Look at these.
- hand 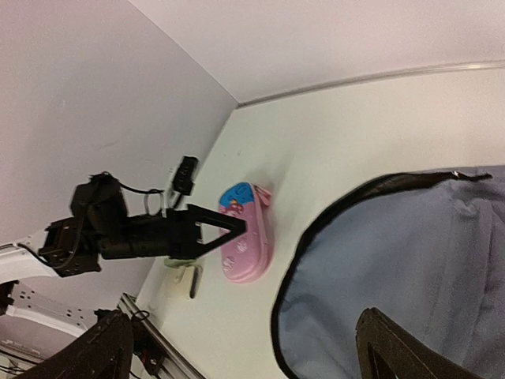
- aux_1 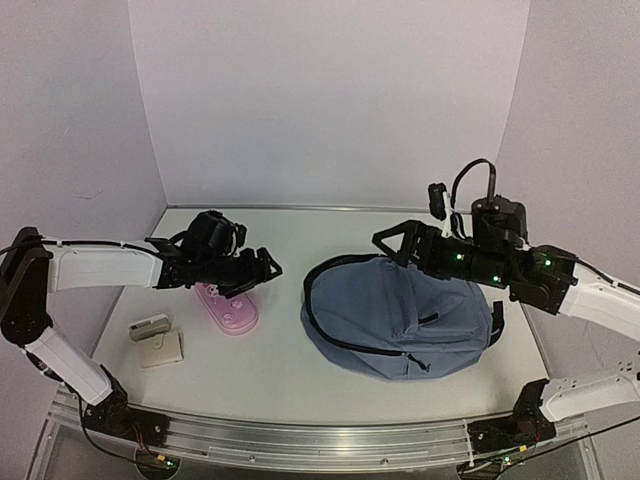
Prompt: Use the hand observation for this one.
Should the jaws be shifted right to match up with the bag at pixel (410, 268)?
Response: Yes

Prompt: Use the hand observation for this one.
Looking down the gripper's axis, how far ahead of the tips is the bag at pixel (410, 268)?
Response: 126 mm

